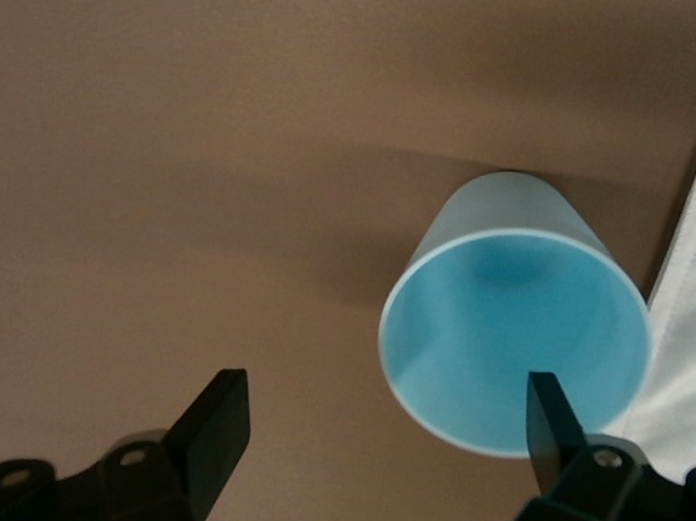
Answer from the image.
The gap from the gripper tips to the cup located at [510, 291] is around 9.1 centimetres.
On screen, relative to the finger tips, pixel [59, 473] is lower.
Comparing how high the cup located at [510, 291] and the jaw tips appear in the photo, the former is higher.
